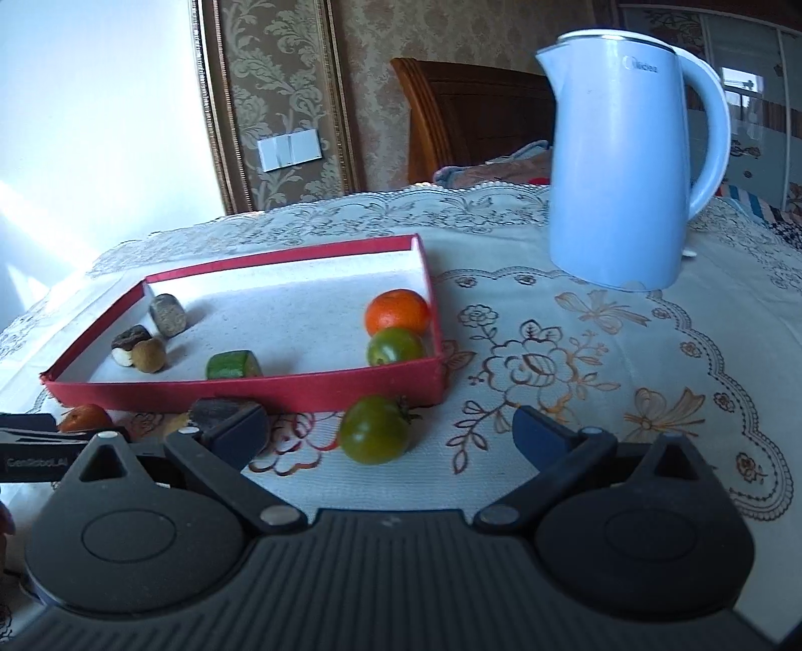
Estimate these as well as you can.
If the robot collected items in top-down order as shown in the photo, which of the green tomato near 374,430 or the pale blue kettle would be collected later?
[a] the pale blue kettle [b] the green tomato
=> [b]
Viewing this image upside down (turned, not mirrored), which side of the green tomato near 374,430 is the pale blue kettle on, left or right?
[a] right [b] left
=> [b]
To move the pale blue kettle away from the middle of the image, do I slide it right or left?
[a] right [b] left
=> [a]
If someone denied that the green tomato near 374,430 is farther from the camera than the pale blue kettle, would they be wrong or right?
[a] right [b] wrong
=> [a]
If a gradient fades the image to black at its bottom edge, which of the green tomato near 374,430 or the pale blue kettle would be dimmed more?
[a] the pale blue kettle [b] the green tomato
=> [b]
